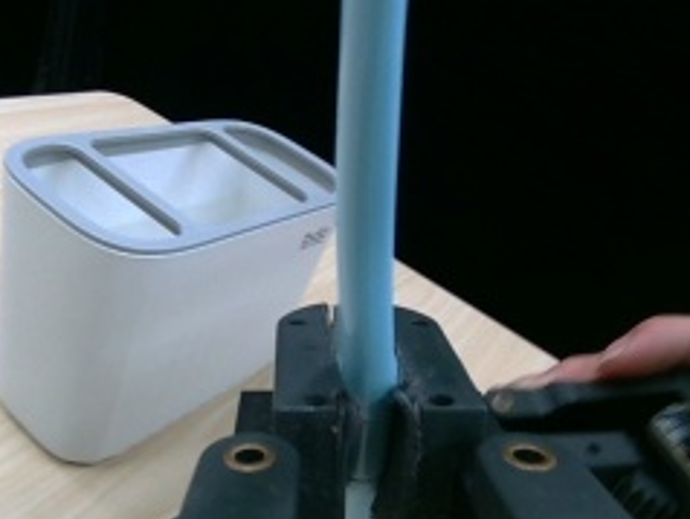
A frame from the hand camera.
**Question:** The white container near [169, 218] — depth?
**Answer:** 8.7 inches

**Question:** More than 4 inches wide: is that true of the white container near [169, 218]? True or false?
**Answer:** True

